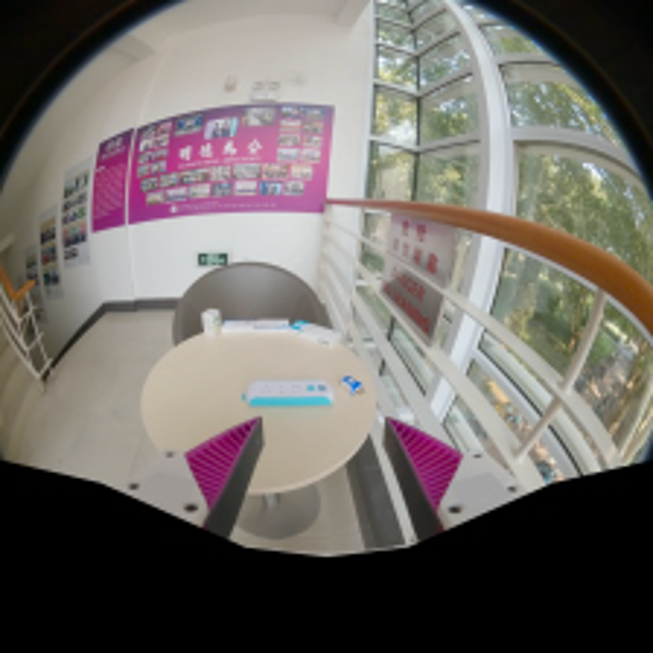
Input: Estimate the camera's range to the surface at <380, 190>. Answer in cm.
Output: approximately 242.5 cm
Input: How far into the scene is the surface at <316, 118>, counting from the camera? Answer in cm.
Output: approximately 182.3 cm
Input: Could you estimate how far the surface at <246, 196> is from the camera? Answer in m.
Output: approximately 2.132 m
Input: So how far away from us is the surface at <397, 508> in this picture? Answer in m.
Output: approximately 0.688 m
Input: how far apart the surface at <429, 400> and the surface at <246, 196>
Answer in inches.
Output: approximately 96.0 in
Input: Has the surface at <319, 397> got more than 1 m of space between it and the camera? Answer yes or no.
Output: no
